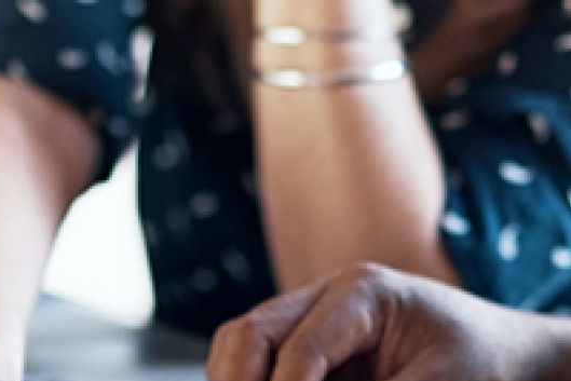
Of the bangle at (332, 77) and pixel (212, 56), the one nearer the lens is the bangle at (332, 77).
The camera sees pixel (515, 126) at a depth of 82.0 cm.
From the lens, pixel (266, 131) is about 82.4 cm away.
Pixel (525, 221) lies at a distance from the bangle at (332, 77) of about 10.0 cm.
